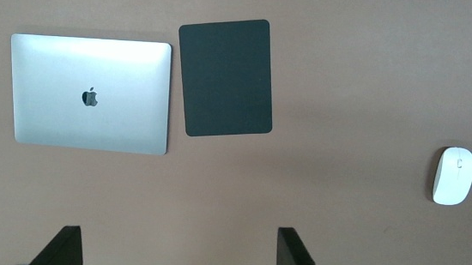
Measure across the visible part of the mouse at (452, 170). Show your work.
Physical span ≈ 11.4 cm
Edge pixels: (450, 205), (455, 146)
Span in the image = √((455 − 450)² + (205 − 146)²) = 59 px
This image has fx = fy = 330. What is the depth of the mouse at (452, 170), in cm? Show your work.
Depth = focal length × physical span / span in the image = 330 × 11.4 / 59 = 63.8 cm
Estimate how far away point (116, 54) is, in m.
0.610
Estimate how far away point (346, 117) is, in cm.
61.6
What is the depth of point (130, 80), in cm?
61.7
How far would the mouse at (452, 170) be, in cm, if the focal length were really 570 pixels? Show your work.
Depth = focal length × physical span / span in the image = 570 × 11.4 / 59 = 110.1 cm
